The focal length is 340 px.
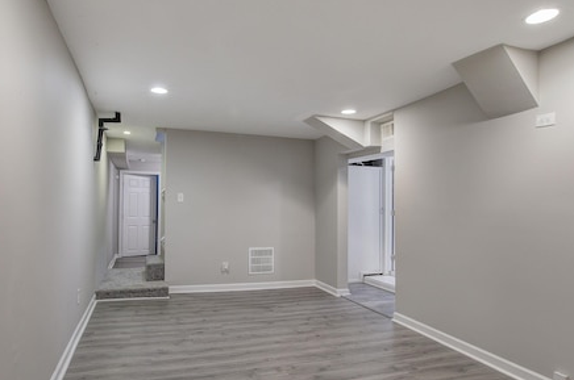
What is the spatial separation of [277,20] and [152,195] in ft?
25.0

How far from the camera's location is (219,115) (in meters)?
4.25

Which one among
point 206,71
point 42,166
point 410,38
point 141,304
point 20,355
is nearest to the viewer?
point 20,355

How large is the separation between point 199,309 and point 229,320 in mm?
573

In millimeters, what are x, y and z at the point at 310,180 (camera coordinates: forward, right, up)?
(5810, 351, 132)

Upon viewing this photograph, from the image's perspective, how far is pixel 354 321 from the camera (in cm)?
389

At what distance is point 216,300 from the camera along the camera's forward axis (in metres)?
4.56

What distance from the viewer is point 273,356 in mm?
2836

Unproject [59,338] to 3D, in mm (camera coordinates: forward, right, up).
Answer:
(2263, -1659, -1086)

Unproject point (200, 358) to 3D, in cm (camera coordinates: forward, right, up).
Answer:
(275, -75, -144)

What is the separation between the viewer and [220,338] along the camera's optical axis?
10.5 feet

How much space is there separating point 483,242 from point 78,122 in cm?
366

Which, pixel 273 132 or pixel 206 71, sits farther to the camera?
pixel 273 132

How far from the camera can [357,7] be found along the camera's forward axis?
6.80 feet

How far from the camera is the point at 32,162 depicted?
5.39 feet

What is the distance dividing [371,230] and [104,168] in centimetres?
474

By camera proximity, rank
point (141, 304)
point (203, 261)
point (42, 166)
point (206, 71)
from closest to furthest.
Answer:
point (42, 166) < point (206, 71) < point (141, 304) < point (203, 261)

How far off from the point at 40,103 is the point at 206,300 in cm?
343

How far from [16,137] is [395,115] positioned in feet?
12.0

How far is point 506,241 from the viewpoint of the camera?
9.34ft

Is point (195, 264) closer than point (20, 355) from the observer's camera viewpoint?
No

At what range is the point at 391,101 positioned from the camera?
384cm
